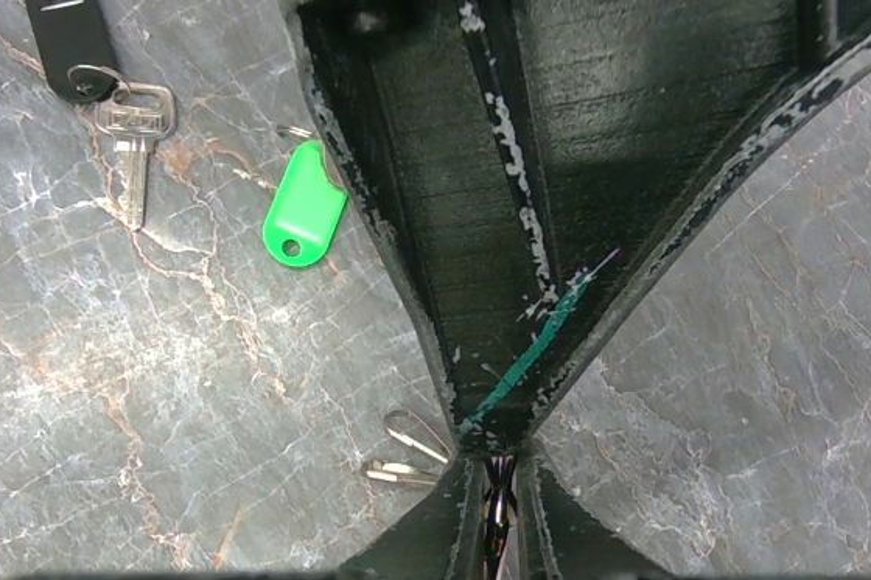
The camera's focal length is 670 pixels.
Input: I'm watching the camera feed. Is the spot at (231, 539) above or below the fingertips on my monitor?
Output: below
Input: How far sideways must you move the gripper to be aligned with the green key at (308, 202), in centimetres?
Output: 6.8 centimetres left
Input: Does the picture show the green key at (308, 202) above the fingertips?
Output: yes
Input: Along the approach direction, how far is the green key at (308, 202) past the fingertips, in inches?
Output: 4.4 inches
